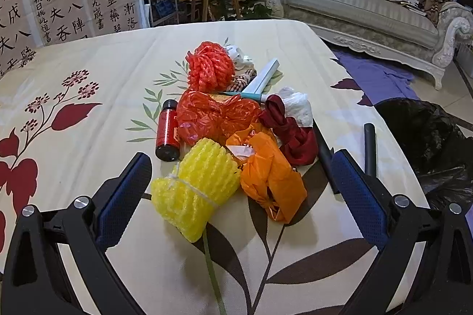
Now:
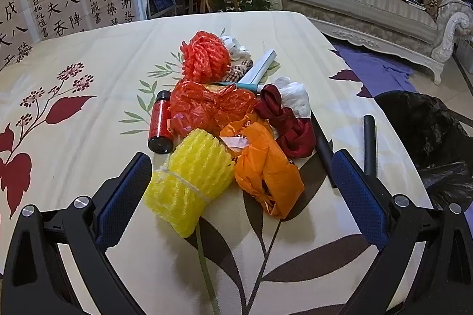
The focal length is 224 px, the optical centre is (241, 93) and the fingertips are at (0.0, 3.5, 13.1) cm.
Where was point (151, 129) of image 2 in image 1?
[158, 137]
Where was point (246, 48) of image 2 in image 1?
[249, 57]
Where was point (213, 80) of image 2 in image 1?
[218, 89]
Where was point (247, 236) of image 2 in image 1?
[252, 241]
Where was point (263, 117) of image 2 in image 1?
[267, 127]
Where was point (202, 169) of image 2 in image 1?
[210, 176]
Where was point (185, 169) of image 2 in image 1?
[194, 177]
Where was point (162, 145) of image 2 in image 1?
[169, 153]
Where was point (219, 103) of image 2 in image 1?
[224, 113]
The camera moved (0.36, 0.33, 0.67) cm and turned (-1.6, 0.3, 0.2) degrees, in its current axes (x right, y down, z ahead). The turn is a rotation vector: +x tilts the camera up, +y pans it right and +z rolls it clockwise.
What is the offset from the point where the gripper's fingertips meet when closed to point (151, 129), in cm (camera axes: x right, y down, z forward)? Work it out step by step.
Same point in image 1: (158, 137)
Lens distortion: small
Corrected for the turn = (158, 137) rotated by (1.6, -0.3, -0.2) degrees = (157, 131)
Disparity in x = 157 - 151 = 6 px, too small to triangulate
Depth ~ 19.1 cm
Right of the camera ~ -8.1 cm
Down from the camera ~ 3.3 cm
Offset = (right, down, depth) - fingertips = (-8.1, 3.3, 19.1) - (0.0, 3.5, 13.1) = (-8.1, -0.2, 6.0) cm
Is that point where the fingertips would close? no
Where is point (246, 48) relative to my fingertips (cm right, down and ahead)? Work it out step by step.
Same point in image 1: (249, 57)
Lens distortion: small
Corrected for the turn = (249, 57) rotated by (1.6, -0.3, -0.2) degrees = (248, 51)
Disparity in y = 51 - 48 = 3 px, too small to triangulate
Depth ~ 34.4 cm
Right of the camera = (x - centre x) * depth / focal length = (246 - 241) * 34.4 / 224 = 0.8 cm
Down from the camera = (y - centre y) * depth / focal length = (48 - 93) * 34.4 / 224 = -6.9 cm
Offset = (right, down, depth) - fingertips = (0.8, -6.9, 34.4) - (0.0, 3.5, 13.1) = (0.8, -10.4, 21.3) cm
Is that point where the fingertips would close? no
